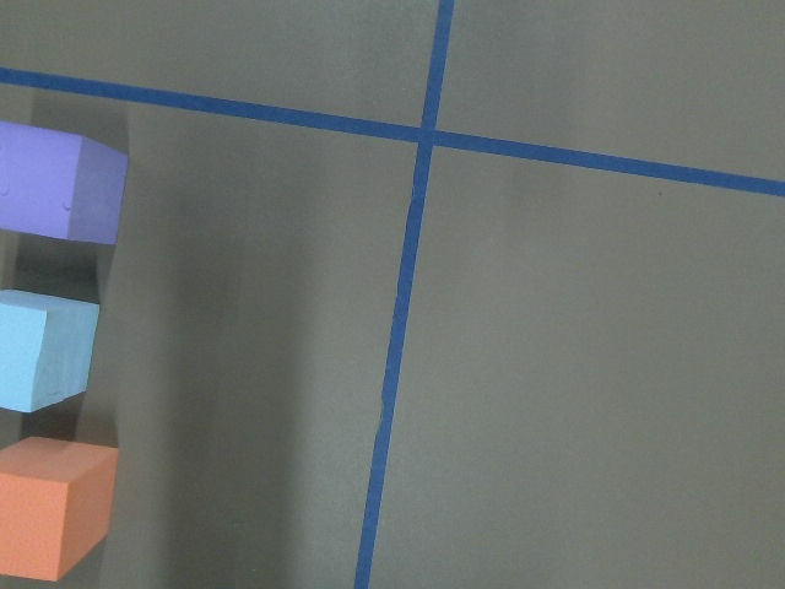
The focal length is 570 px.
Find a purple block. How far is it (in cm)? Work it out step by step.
Pixel: (61, 178)
Endpoints: (49, 236), (66, 133)
Size in the image = sqrt((66 - 49)^2 + (236 - 133)^2) = 104 px
Real size ≈ 5.9 cm
Distance from the camera = focal length * real size / size in the image = 570 * 5.9 / 104 = 32.3 cm
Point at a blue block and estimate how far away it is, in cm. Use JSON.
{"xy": [47, 331], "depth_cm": 32.4}
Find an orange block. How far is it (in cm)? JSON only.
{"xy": [55, 481], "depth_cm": 32.6}
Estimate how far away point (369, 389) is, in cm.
38.9
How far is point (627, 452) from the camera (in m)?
0.394
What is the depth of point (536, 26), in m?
0.382
